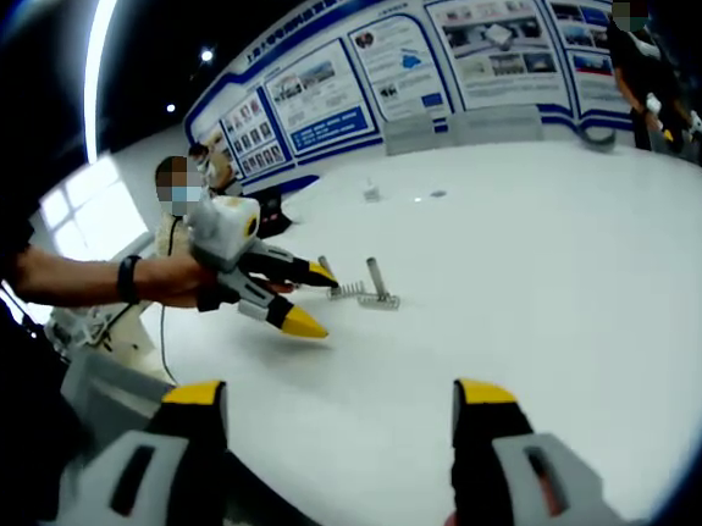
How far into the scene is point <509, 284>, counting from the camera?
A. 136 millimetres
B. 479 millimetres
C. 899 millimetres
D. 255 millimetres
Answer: D.
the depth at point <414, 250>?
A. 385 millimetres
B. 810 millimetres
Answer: A.
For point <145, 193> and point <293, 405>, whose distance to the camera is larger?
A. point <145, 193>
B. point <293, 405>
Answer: A.
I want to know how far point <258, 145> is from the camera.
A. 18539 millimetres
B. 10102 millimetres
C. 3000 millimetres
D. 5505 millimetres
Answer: C.
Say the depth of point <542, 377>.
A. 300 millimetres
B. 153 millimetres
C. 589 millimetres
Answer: B.
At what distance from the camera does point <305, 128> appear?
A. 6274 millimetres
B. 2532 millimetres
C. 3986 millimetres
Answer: B.
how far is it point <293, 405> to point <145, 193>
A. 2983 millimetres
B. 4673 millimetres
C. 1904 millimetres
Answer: B.
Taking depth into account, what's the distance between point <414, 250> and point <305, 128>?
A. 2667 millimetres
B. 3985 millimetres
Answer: A.
